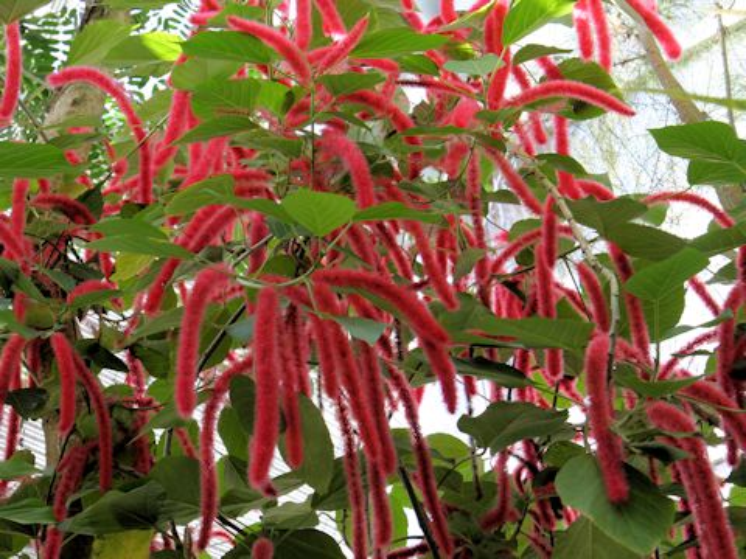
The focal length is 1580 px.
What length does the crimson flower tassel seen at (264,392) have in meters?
0.23 meters.
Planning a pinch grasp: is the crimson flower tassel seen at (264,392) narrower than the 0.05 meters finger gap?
yes
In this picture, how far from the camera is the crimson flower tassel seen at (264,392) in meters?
It's roughly 1.75 meters from the lens.
